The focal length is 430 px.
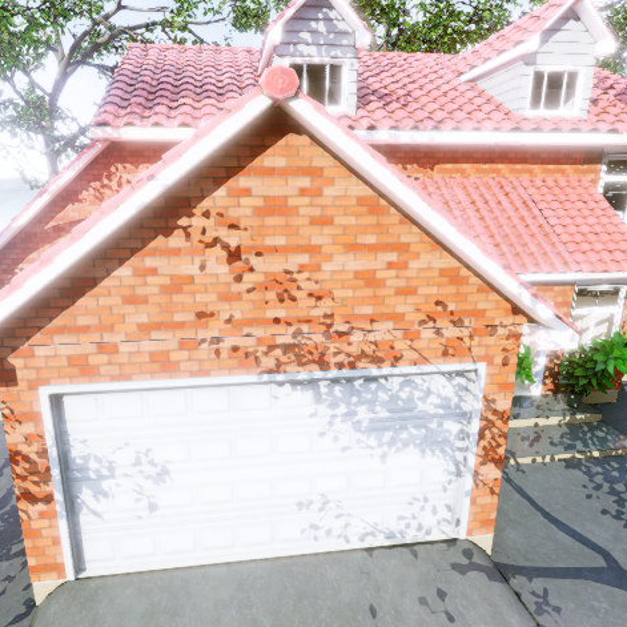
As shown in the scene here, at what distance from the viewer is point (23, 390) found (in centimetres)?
432

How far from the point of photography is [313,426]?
5307 millimetres

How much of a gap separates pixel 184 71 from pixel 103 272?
366 inches

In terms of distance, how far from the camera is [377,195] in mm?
4633

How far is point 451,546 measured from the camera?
5.95 m

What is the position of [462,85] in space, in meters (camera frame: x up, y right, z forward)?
(6.39, 4.10, 12.30)

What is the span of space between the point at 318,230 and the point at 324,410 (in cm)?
219

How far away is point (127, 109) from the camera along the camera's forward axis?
8973mm

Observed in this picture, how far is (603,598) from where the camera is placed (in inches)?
226

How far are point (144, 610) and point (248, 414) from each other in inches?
98.8

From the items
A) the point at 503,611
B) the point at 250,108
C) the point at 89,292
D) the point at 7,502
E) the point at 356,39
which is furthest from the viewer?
the point at 356,39

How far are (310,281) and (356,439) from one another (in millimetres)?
2168

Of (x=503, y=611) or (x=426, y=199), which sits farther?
(x=503, y=611)

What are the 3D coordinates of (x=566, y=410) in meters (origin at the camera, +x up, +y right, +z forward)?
(-2.11, 5.45, 9.92)

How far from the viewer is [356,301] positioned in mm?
4888

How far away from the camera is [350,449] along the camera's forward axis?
5.50 metres

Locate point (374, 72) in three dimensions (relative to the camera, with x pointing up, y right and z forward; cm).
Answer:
(715, 175, 1274)

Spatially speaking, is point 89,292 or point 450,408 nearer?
point 89,292

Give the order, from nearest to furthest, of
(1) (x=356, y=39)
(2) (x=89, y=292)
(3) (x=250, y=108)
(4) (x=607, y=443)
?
(3) (x=250, y=108), (2) (x=89, y=292), (4) (x=607, y=443), (1) (x=356, y=39)

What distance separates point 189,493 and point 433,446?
3.17m

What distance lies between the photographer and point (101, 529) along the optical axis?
504 centimetres

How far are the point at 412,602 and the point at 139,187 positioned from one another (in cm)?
556
